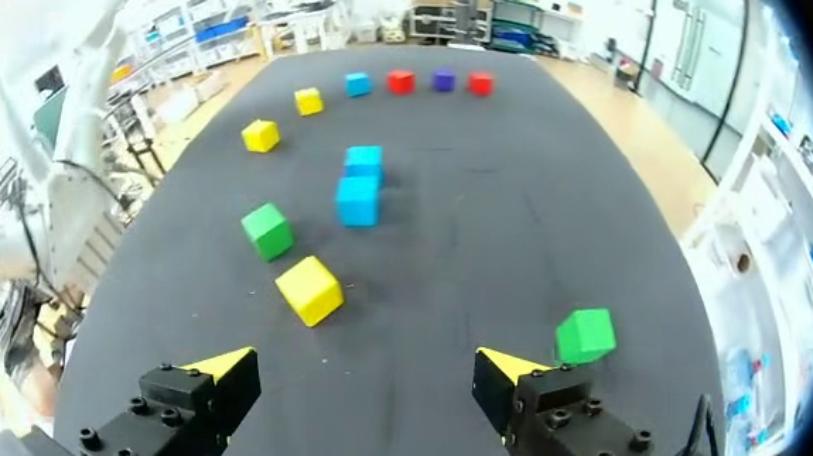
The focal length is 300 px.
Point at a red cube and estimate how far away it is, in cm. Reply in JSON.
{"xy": [400, 78], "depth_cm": 40.4}
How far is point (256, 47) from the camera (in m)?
3.231
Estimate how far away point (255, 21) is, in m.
2.994
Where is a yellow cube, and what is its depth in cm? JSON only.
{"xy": [308, 285], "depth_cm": 18.7}
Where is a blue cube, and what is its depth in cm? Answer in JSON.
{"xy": [359, 191], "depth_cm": 23.9}
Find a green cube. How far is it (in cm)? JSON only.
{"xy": [269, 230], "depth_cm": 22.1}
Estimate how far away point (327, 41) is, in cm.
250.9
